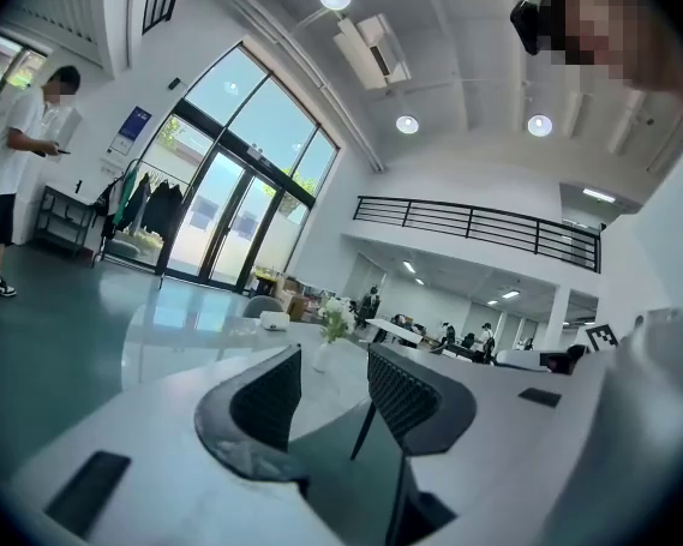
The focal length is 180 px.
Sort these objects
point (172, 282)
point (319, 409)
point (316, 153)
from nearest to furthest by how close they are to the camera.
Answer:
1. point (319, 409)
2. point (172, 282)
3. point (316, 153)

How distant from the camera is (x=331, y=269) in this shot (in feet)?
17.810

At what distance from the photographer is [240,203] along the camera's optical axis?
10.153ft

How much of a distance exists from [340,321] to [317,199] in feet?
14.083

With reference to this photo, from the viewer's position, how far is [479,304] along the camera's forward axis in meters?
6.913

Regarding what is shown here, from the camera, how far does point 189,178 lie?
2211 mm

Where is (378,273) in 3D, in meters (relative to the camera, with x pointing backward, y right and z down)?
(-8.106, 1.677, 0.008)

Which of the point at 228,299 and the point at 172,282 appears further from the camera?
the point at 228,299

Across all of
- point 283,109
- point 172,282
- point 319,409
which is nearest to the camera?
point 319,409

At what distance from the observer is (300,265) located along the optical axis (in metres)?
4.446

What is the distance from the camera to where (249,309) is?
1143mm

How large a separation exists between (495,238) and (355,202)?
391.0 cm

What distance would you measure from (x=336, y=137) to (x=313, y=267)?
3.612 m

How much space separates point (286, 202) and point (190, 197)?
2.041 meters

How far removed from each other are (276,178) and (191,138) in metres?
1.820

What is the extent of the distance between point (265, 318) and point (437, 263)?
200.18 inches

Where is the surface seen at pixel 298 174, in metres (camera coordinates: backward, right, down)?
(-3.912, -1.032, -2.355)

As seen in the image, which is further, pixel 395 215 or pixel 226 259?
pixel 395 215

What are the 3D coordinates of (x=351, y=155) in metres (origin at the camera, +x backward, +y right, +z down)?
(-4.647, 0.298, -3.408)

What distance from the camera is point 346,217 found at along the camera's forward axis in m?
5.257

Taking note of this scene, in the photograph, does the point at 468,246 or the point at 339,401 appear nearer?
the point at 339,401

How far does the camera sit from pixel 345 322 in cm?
77.1

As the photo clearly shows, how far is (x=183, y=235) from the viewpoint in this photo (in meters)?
2.461
